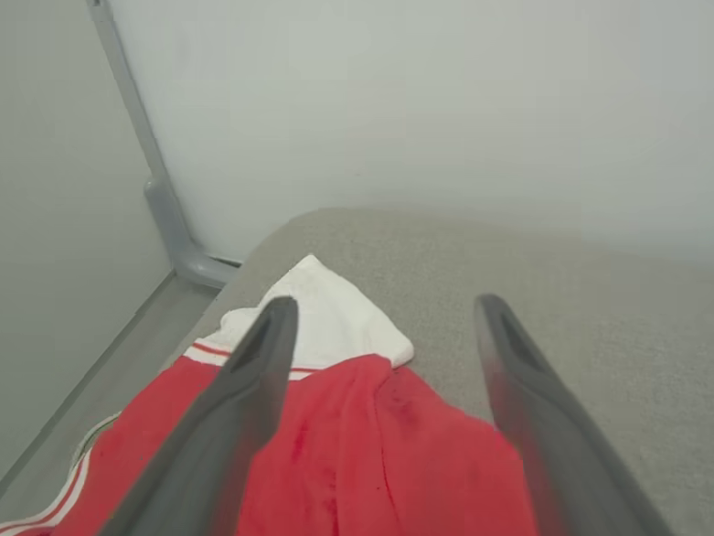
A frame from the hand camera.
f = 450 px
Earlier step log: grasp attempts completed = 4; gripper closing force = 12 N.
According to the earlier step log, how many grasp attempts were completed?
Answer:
The log states that 4 grasp attempts were completed.
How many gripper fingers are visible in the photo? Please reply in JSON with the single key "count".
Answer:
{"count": 2}
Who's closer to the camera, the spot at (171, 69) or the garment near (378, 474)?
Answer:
The garment near (378, 474).
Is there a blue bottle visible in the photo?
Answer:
No, there is no blue bottle visible in the photo.
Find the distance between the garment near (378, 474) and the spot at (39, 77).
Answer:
589 mm.
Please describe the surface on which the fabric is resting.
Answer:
The fabric is resting on a plain grey surface.
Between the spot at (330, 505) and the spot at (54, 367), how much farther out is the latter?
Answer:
457 mm.
